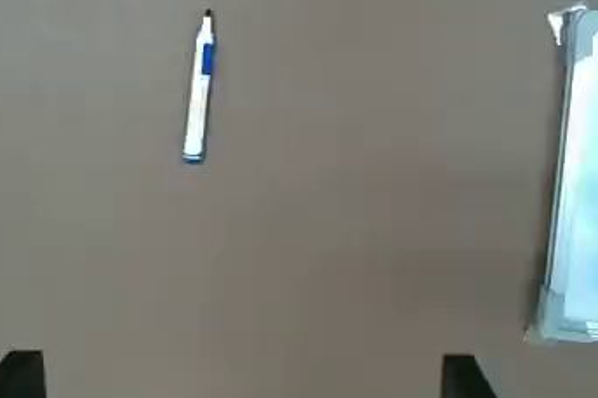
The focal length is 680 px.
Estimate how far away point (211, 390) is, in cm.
62.6
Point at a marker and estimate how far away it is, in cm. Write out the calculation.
Location: (204, 40)
Endpoints: (192, 162), (207, 8)
Span in the image = sqrt((207 - 192)**2 + (162 - 8)**2) = 155 px
Physical span ~ 13.7 cm
Distance = focal length * physical span / span in the image = 680 * 13.7 / 155 = 60.1 cm
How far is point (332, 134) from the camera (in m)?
0.61
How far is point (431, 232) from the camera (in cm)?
61.3
